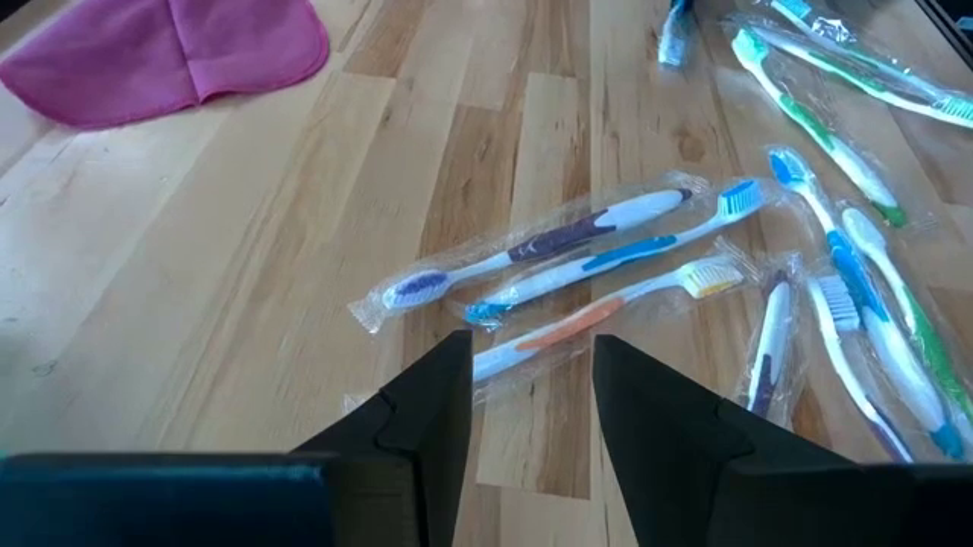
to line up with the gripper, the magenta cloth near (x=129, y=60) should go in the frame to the right.
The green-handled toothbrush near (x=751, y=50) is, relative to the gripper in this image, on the right.
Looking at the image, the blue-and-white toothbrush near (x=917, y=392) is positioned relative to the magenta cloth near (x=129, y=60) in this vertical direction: down.
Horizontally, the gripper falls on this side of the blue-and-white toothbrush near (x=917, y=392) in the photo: left
